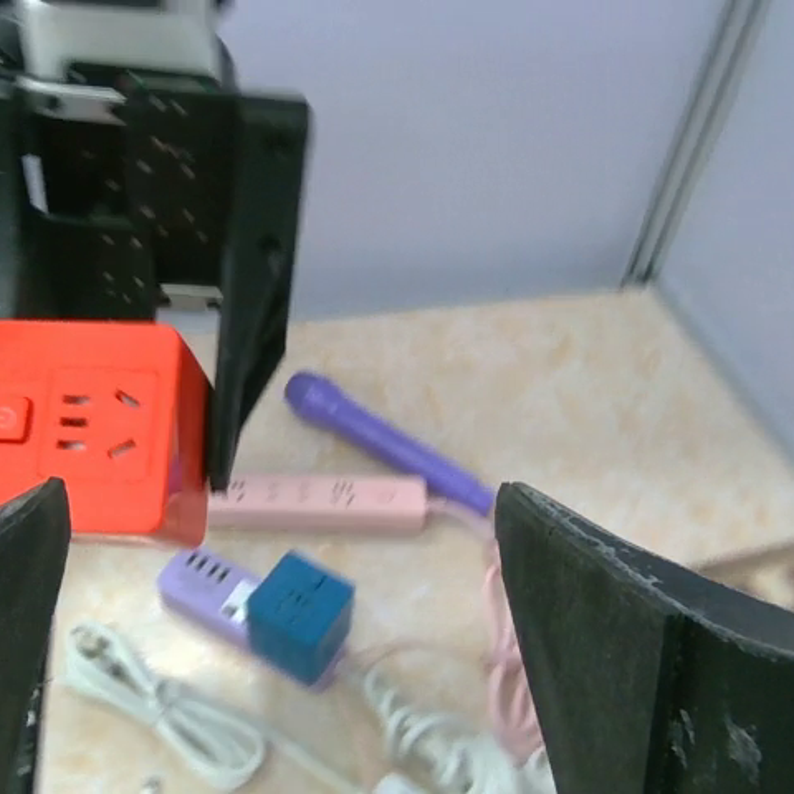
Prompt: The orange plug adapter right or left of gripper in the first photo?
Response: left

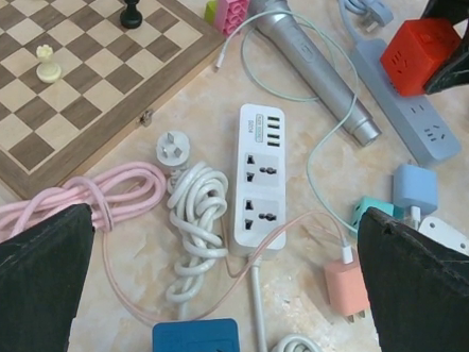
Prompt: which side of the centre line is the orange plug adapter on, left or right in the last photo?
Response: right

